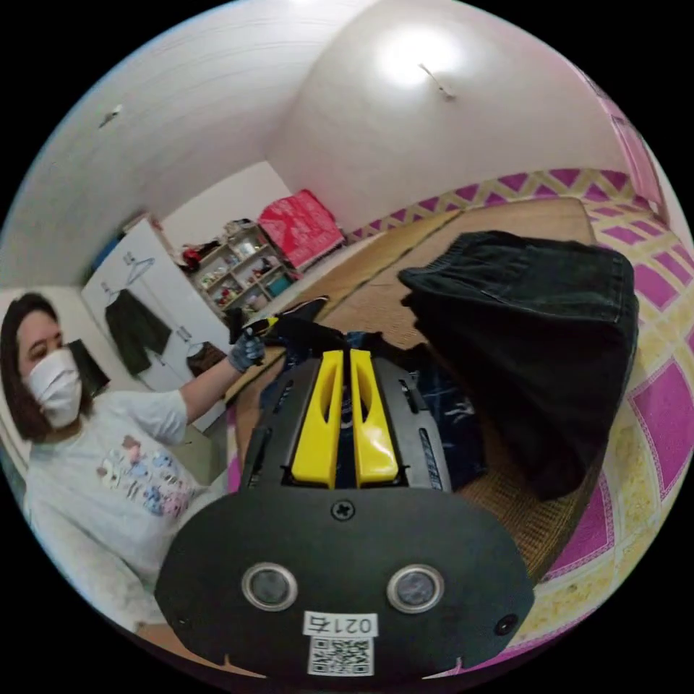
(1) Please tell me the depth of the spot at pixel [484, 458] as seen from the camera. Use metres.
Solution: 0.210 m
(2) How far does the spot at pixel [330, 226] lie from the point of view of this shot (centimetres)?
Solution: 268.8 cm
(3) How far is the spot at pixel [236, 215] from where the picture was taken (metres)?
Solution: 2.481 m
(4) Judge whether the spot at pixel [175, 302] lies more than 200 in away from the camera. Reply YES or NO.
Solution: NO
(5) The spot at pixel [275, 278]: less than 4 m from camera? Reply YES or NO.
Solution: YES
